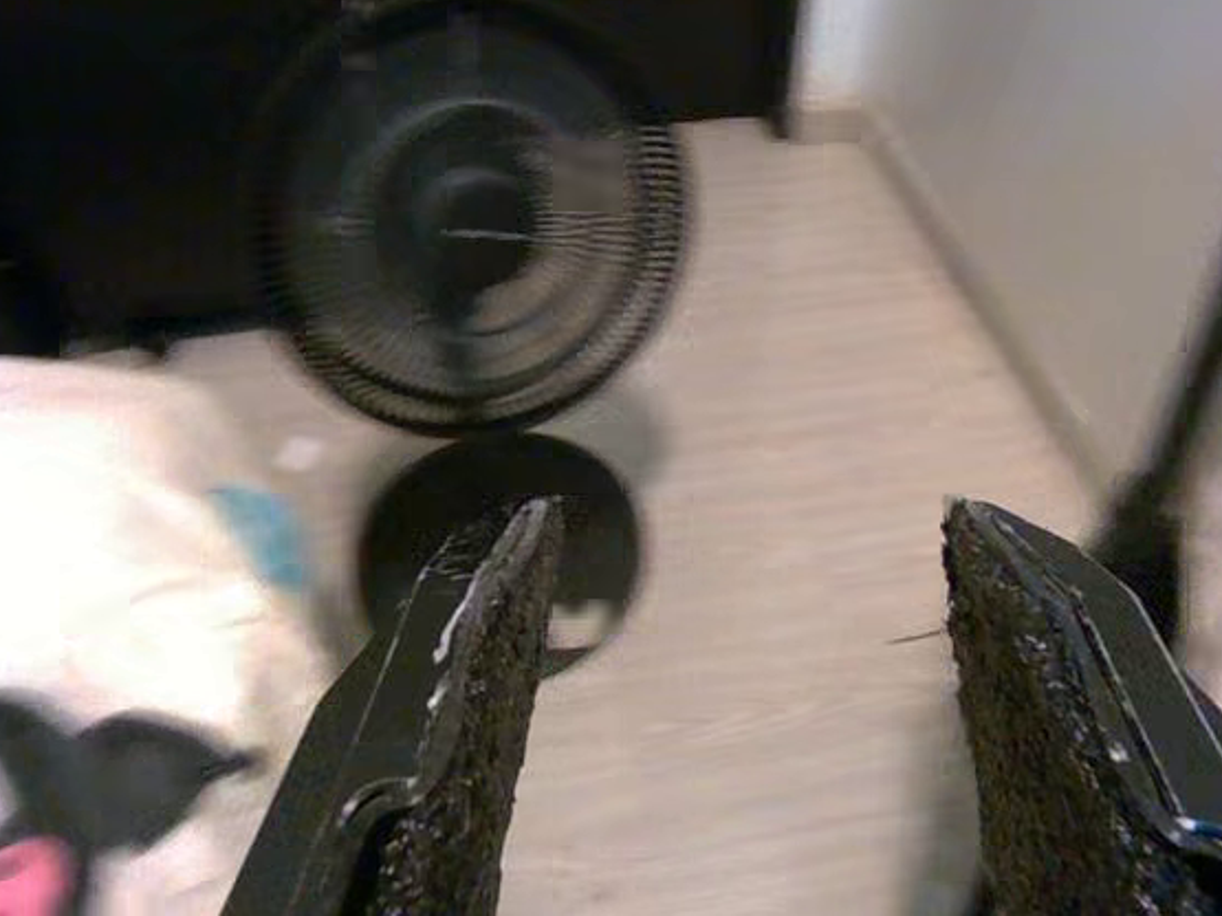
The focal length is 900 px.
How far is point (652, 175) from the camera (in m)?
0.686
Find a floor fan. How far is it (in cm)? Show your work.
Pixel: (463, 168)
Edges: (258, 253), (684, 217)
Span in the image = √((684 − 258)² + (253 − 217)²) = 428 px
Actual span ≈ 31.3 cm
Depth = focal length × actual span ÷ span in the image = 900 × 31.3 ÷ 428 = 65.8 cm
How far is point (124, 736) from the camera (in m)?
0.394
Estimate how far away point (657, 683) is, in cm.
90.4
